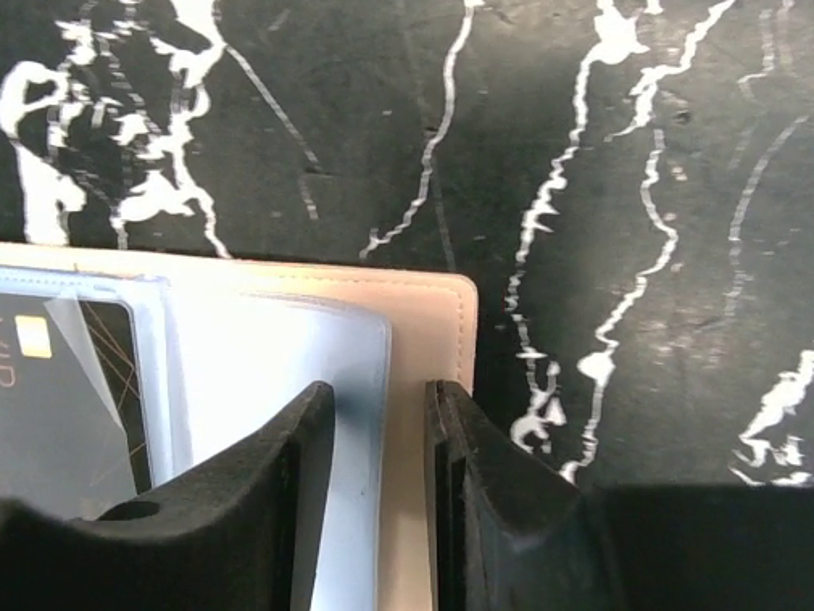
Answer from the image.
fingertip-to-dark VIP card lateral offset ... left by 9 centimeters
